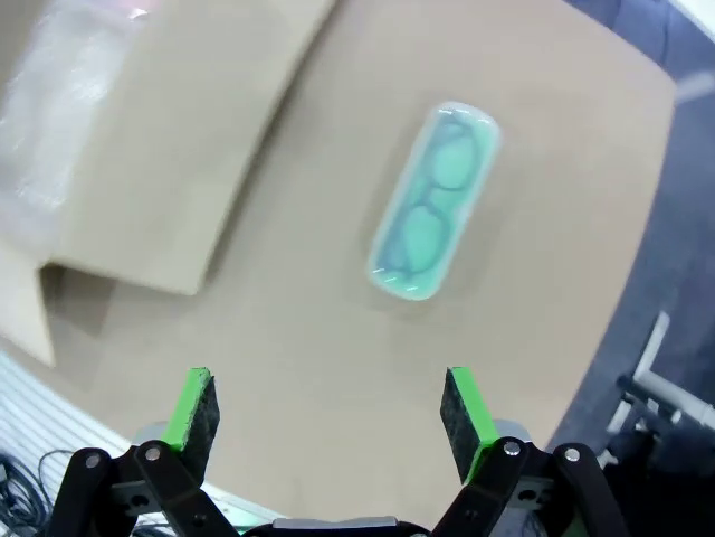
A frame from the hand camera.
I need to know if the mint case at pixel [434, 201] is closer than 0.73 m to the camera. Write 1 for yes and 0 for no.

1

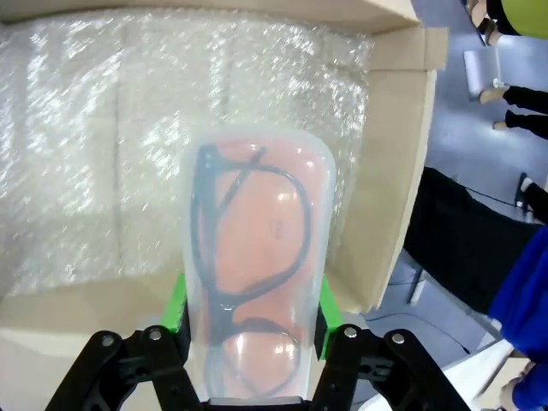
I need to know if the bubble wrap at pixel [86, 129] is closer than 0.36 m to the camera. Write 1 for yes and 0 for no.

1

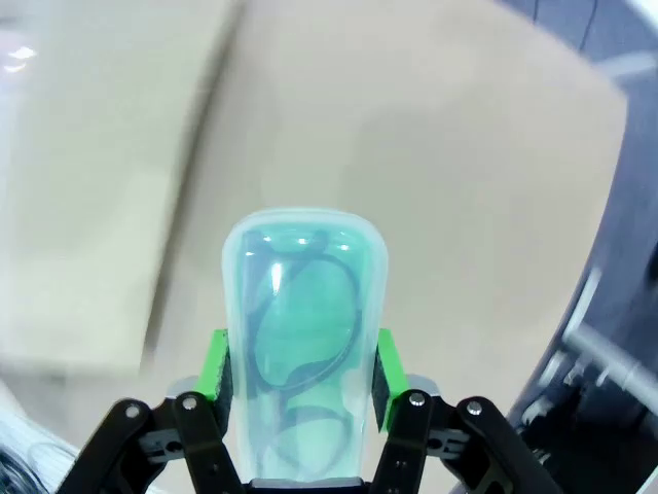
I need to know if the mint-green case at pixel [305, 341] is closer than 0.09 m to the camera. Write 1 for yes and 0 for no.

0

